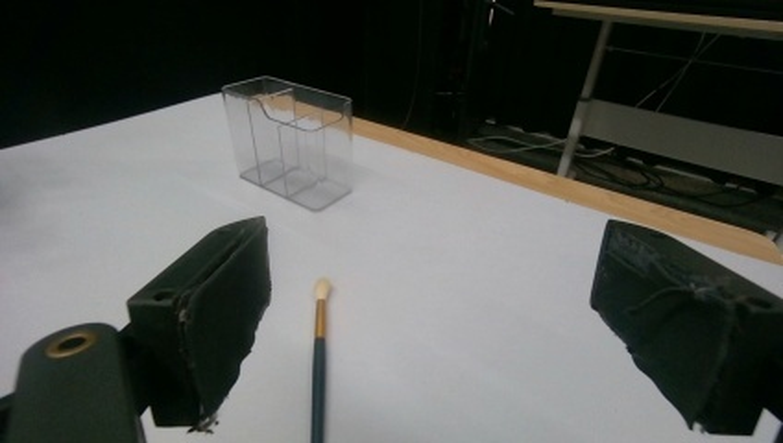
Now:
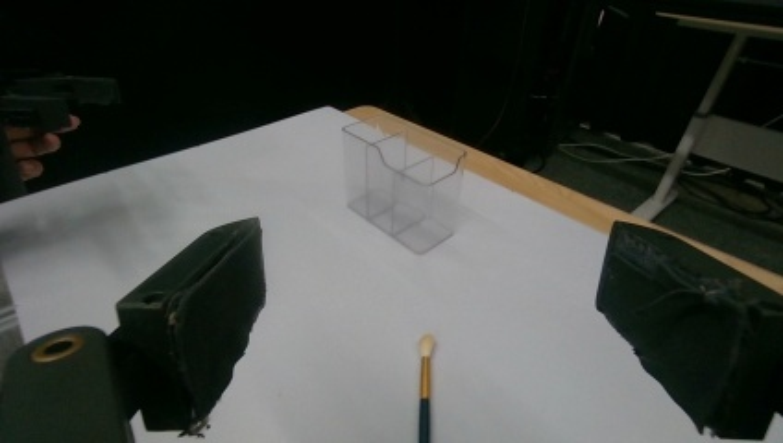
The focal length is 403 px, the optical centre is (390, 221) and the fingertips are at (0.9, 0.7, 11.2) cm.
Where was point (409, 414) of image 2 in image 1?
[303, 353]
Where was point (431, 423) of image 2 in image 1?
[328, 360]
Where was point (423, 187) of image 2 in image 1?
[309, 133]
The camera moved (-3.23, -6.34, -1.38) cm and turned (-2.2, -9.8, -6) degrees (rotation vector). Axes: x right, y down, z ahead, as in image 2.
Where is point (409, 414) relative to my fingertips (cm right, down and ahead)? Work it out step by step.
Match in image 1: (303, 353)
Lens distortion: small
Without the rotation = (303, 353) rotated by (2.2, 9.8, 6) degrees = (362, 327)
Shift in y = 327 - 414 = -87 px
Pixels from centre = 327 - 221 = 106 px
Depth = (focal length * move down - pixels from centre * move ahead) / shift = (403 * (-6.34) - 106 * (-1.38)) / (-87) = (-2555.02 - (-146.28)) / (-87) = -2408.74 / (-87) = 27.7 cm
Right of the camera = (x - centre x) * depth / focal length = (409 - 390) * 27.7 / 403 = 1.3 cm
Down from the camera = (y - centre y) * depth / focal length = (414 - 221) * 27.7 / 403 = 13.3 cm
From the fingertips = (right, down, depth) - fingertips = (1.3, 13.3, 27.7) - (0.9, 0.7, 11.2) = (0.4, 12.6, 16.5) cm
Would the fingertips close on that exact spot? no
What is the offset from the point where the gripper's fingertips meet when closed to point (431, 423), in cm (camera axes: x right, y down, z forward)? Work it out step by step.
Match in image 1: (328, 360)
Lens distortion: small
Without the rotation = (328, 360) rotated by (2.2, 9.8, 6) degrees = (385, 338)
Shift in y = 338 - 423 = -85 px
Pixels from centre = 338 - 221 = 117 px
Depth = (focal length * move down - pixels from centre * move ahead) / shift = (403 * (-6.34) - 117 * (-1.38)) / (-85) = (-2555.02 - (-161.46)) / (-85) = -2393.56 / (-85) = 28.2 cm
Right of the camera: about 2.9 cm
Down from the camera: about 14.3 cm
From the fingertips = (right, down, depth) - fingertips = (2.9, 14.3, 28.2) - (0.9, 0.7, 11.2) = (2.0, 13.6, 17.0) cm
Would the fingertips close on that exact spot? no
